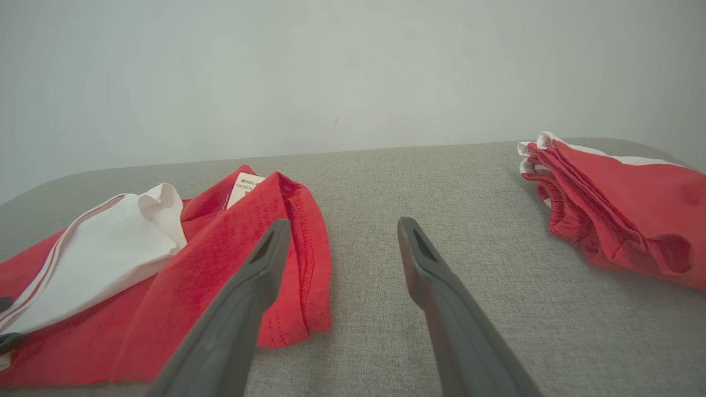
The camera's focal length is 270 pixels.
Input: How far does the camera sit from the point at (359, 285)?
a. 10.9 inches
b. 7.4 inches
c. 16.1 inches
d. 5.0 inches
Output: b. 7.4 inches
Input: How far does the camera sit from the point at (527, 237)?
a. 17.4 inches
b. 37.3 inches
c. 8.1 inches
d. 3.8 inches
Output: c. 8.1 inches
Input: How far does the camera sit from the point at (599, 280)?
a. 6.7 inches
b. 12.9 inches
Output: a. 6.7 inches
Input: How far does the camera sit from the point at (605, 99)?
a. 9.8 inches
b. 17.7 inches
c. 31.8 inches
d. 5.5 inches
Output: b. 17.7 inches
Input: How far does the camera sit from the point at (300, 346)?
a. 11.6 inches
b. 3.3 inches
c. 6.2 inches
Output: c. 6.2 inches
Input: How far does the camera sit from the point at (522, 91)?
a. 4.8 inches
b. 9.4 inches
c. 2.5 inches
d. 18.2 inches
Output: d. 18.2 inches
